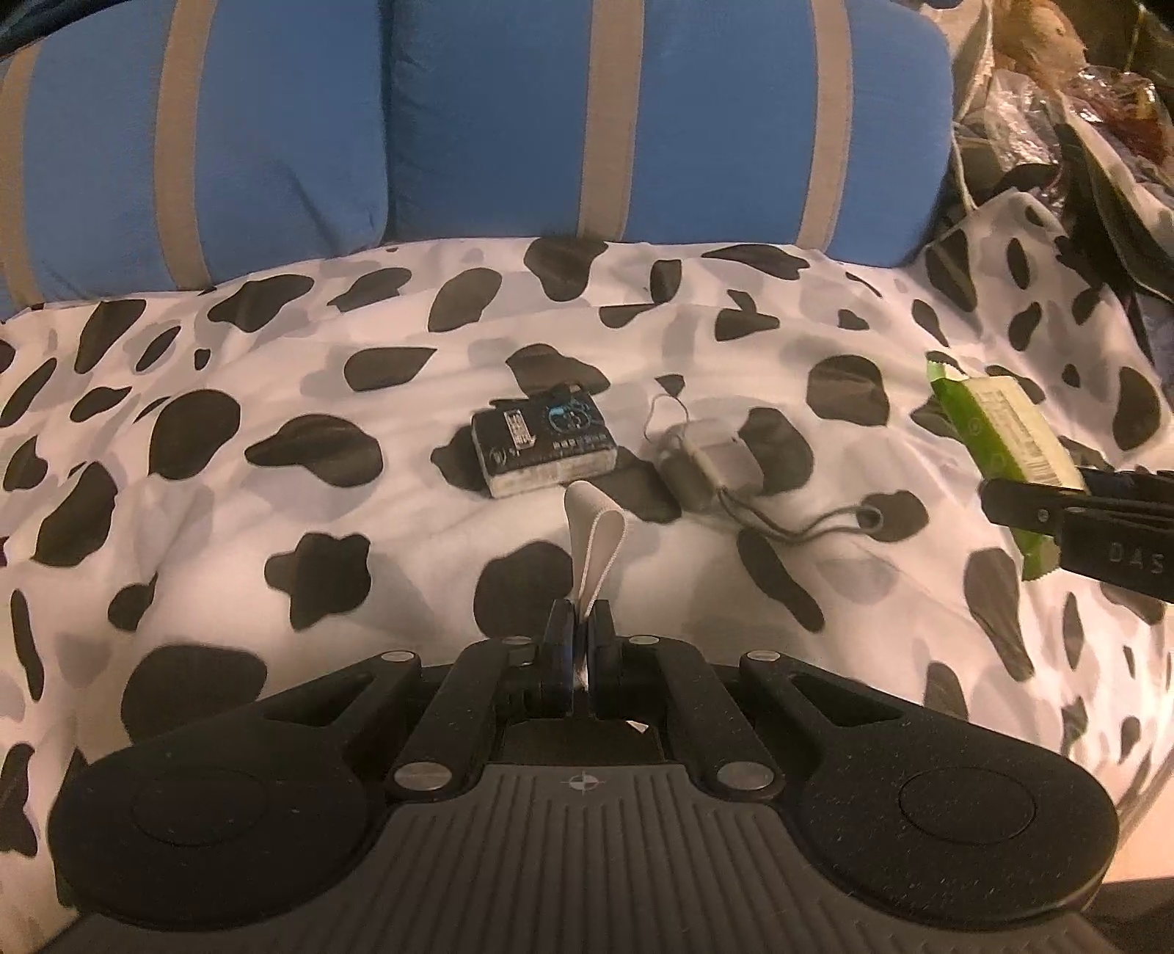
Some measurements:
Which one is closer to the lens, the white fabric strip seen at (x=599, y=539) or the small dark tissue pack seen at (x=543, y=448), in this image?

Weighing the white fabric strip seen at (x=599, y=539) against the small dark tissue pack seen at (x=543, y=448) for camera distance, the nearer is the white fabric strip.

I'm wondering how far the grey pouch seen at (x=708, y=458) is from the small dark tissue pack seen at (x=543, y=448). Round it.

Measured point to point, the small dark tissue pack seen at (x=543, y=448) and the grey pouch seen at (x=708, y=458) are 9 centimeters apart.

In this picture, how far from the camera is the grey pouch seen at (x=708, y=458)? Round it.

Looking through the camera, the grey pouch seen at (x=708, y=458) is about 30 centimeters away.

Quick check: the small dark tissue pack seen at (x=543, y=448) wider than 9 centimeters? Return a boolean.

false

